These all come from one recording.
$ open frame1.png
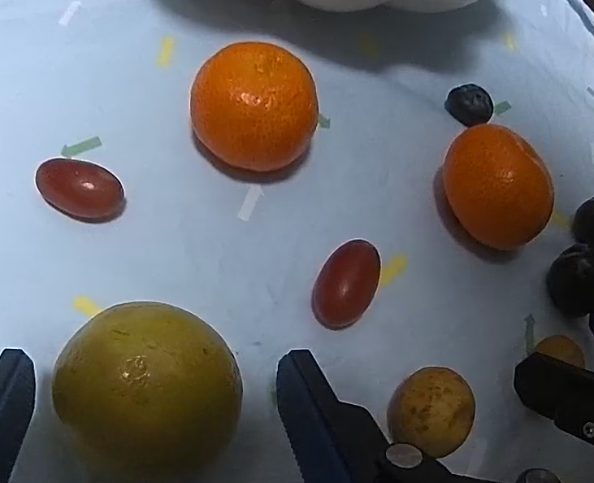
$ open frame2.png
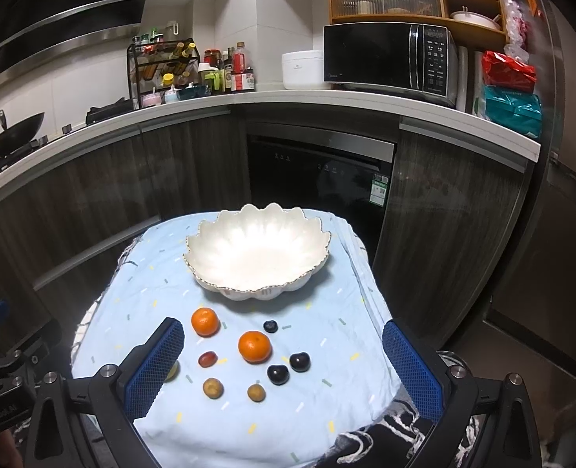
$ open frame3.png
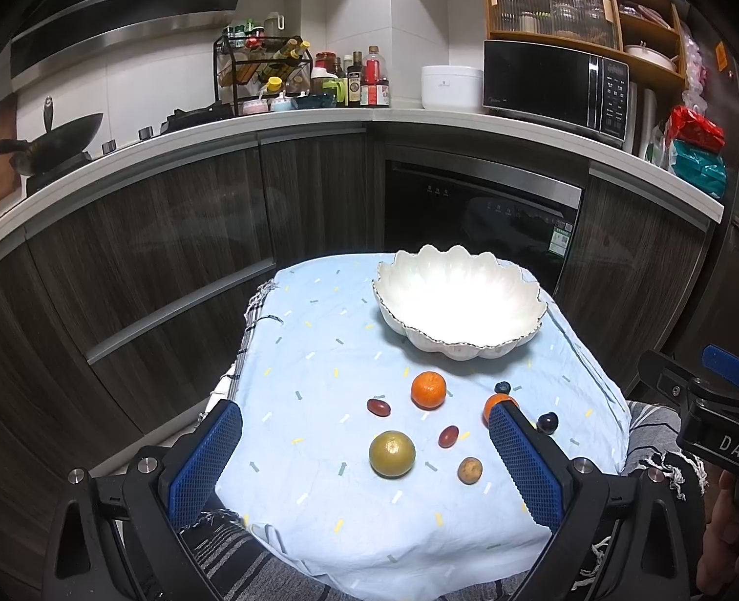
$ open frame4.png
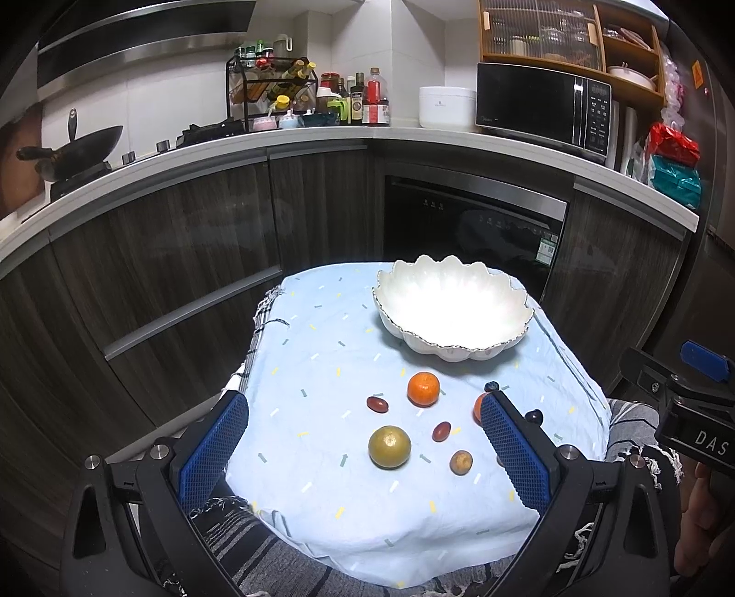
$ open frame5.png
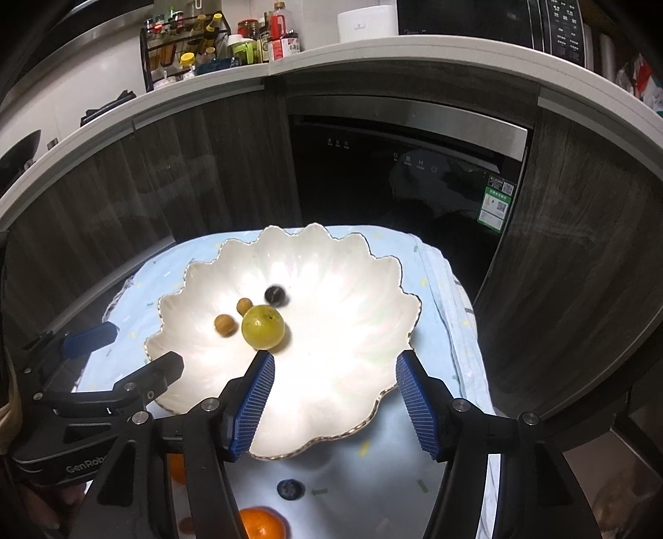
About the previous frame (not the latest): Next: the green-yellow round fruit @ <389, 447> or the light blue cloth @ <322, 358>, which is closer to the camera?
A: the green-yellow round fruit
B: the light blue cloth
A
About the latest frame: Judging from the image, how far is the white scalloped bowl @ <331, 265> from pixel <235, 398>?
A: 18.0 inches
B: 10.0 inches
B
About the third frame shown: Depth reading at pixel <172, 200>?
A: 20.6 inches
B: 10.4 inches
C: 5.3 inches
A
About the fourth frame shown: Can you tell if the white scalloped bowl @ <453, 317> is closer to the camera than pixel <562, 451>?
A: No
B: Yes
A
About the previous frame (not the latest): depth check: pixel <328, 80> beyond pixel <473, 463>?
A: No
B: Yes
B
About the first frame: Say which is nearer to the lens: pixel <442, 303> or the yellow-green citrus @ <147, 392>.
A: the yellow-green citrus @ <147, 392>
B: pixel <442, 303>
A
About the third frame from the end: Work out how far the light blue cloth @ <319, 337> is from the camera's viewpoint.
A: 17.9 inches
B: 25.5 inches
A
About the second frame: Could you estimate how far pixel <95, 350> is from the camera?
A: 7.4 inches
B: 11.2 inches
B
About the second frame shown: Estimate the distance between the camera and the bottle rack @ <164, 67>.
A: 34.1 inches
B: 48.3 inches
A
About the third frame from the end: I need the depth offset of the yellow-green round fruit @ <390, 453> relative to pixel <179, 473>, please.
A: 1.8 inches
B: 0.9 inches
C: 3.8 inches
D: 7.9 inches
D
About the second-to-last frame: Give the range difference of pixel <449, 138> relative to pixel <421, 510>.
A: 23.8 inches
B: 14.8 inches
B
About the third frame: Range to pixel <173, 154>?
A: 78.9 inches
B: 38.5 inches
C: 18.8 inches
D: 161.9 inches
C
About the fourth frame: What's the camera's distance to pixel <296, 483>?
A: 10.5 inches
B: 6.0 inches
A
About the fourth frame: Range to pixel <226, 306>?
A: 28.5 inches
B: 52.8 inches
A
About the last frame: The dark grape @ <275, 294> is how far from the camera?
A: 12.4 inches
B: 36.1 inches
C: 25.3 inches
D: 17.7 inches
A
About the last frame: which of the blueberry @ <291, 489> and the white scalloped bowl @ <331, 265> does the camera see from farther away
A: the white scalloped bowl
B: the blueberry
A
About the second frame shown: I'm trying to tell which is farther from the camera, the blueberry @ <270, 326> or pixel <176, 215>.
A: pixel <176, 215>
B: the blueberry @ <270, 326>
A
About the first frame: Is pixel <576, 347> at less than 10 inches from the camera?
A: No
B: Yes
B
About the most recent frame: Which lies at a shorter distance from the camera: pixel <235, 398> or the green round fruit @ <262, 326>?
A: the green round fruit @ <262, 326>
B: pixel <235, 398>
B
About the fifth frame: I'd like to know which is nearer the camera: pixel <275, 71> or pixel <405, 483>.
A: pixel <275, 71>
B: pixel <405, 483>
B
